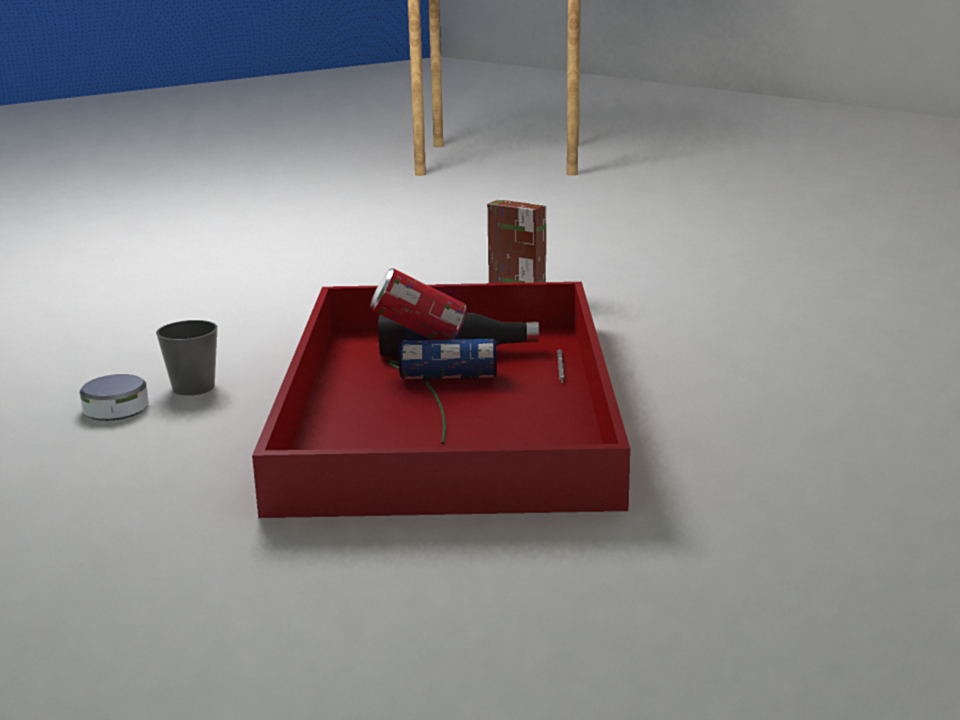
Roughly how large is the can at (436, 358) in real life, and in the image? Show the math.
Real size: about 13.2 cm
Opposite edges: (399, 359), (496, 358)
Apparent size = sqrt((496 - 399)^2 + (359 - 358)^2) = 97 px
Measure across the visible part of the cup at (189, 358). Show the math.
Real size: about 6.8 cm
Opposite edges: (163, 358), (215, 358)
Apparent size = 215 - 163 = 52 px
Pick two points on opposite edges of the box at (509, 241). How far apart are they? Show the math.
Real size: about 9.8 cm
Opposite edges: (488, 241), (545, 241)
Apparent size = 545 - 488 = 57 px
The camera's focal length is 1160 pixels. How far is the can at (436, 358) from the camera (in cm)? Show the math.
Distance = focal length * real size / apparent size = 1160 * 13.2 / 97 = 157.9 cm
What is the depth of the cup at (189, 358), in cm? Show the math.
Distance = focal length * real size / apparent size = 1160 * 6.8 / 52 = 151.7 cm
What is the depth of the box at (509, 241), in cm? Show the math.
Distance = focal length * real size / apparent size = 1160 * 9.8 / 57 = 199.4 cm
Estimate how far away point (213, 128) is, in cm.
362.5
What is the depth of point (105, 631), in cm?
105.8
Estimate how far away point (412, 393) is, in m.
1.565
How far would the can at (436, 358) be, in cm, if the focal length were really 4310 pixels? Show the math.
Distance = focal length * real size / apparent size = 4310 * 13.2 / 97 = 586.5 cm
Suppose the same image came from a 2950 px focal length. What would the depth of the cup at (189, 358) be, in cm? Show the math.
Distance = focal length * real size / apparent size = 2950 * 6.8 / 52 = 385.8 cm
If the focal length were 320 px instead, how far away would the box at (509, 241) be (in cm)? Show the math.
Distance = focal length * real size / apparent size = 320 * 9.8 / 57 = 55.0 cm
